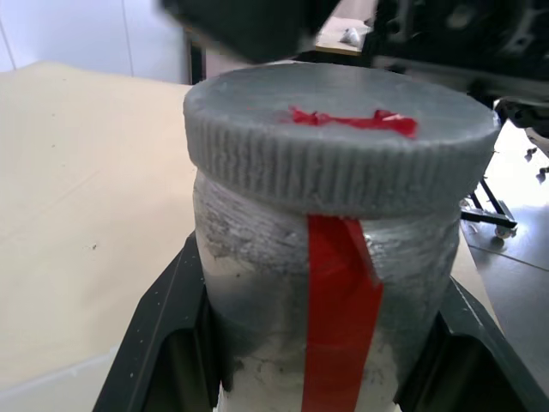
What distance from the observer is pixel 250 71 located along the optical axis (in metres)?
0.071

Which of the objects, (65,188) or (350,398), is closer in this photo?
(350,398)

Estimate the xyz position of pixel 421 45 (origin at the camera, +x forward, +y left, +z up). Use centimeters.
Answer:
(9.8, -4.3, 4.7)

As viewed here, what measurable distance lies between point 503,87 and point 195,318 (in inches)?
4.01

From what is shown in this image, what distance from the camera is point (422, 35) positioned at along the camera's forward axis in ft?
0.317

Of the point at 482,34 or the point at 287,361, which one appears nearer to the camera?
the point at 287,361

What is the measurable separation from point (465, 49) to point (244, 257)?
0.086m

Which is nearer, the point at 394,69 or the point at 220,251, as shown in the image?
the point at 220,251

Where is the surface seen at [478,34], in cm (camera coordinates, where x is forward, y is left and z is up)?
(9.0, -5.5, 4.6)

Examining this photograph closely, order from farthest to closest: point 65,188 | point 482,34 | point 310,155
1. point 65,188
2. point 482,34
3. point 310,155

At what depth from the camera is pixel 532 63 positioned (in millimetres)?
88

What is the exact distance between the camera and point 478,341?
0.057m

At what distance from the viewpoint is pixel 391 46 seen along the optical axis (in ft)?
0.337

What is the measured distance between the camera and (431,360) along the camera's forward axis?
62 millimetres

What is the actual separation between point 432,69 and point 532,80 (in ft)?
0.083

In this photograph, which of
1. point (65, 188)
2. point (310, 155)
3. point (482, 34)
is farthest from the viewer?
point (65, 188)

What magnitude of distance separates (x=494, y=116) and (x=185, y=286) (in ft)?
0.214

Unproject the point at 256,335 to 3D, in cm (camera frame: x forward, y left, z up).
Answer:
(5.8, 0.3, -2.2)

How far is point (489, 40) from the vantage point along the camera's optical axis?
0.293ft

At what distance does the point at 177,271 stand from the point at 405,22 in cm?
9.3

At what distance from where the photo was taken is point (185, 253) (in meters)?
0.073

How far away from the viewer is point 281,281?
0.054 metres

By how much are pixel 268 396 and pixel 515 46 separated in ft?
0.339
